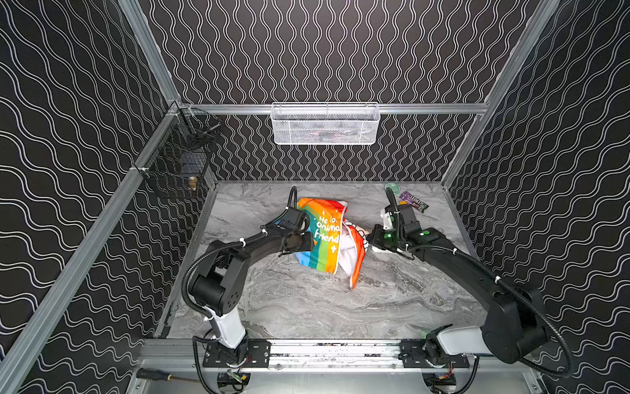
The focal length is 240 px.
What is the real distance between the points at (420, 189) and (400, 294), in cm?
55.0
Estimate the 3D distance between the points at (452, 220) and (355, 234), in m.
0.501
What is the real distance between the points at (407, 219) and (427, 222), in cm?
48.2
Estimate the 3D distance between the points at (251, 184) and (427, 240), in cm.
87.9
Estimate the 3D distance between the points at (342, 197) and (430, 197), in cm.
41.7
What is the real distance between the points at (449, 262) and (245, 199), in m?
0.899
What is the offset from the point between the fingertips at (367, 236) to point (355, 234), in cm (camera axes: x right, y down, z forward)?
-3.9, -0.6, 1.7
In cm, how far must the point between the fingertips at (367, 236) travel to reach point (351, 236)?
5.5
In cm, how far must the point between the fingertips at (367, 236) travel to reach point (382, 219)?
10.0
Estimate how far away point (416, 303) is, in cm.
85.9
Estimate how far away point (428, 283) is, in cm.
90.2
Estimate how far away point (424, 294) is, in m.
0.880
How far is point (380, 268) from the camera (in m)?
0.941
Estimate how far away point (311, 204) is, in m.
1.030
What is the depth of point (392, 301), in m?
0.863
